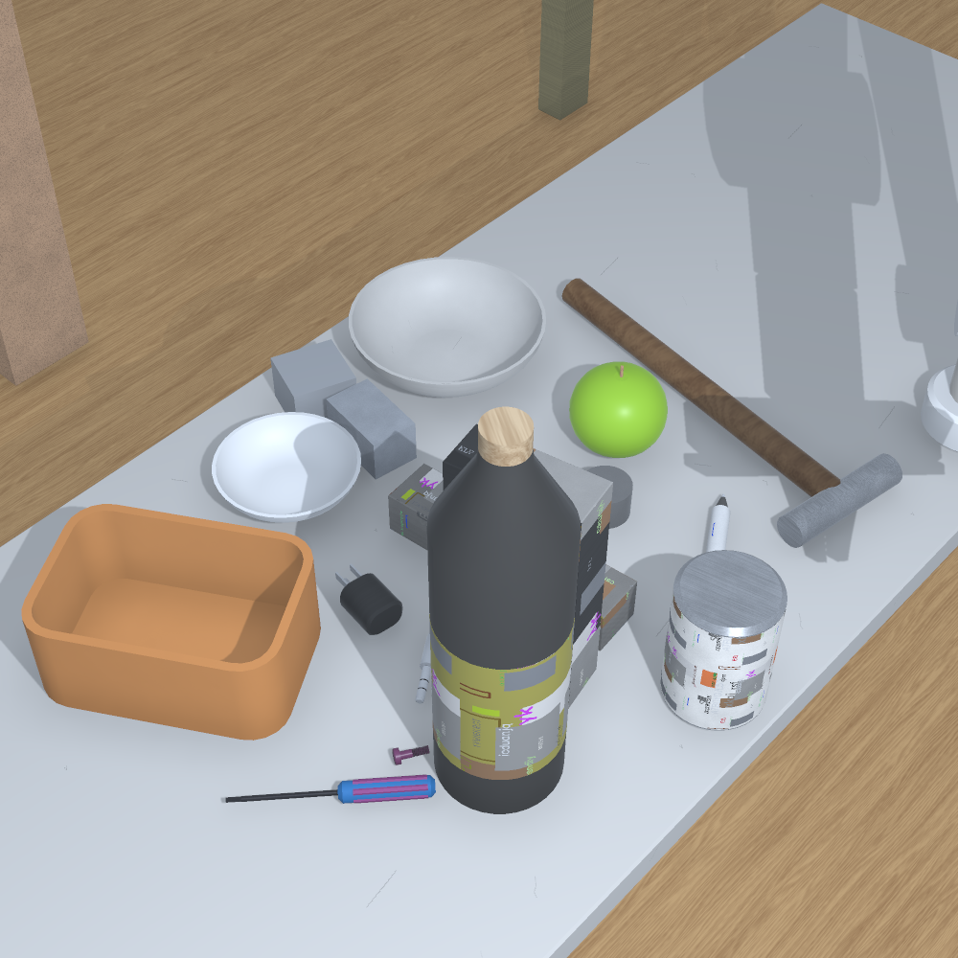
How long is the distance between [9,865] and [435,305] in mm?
605

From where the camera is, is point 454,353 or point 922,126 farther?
point 922,126

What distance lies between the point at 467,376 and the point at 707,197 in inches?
13.55

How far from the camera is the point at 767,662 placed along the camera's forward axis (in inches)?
41.60

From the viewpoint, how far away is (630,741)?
3.579ft

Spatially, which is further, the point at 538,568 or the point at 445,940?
the point at 445,940

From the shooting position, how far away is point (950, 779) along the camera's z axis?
209.7 centimetres

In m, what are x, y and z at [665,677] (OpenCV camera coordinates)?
(0.128, 0.136, 1.097)

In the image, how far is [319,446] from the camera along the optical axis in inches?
50.16

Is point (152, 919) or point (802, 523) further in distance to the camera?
point (802, 523)

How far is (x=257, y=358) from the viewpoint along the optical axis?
267.0cm

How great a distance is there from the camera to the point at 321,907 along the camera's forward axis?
1.003m

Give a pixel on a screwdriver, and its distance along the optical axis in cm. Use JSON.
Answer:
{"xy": [363, 790], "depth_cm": 104.5}

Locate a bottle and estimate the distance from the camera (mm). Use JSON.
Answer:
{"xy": [501, 621], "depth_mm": 907}

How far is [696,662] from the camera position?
104.9 cm

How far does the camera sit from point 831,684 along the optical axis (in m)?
2.204

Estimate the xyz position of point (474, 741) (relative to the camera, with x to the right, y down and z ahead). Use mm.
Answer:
(-3, 163, 996)

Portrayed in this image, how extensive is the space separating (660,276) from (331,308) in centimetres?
138.8

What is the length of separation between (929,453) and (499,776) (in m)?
0.486
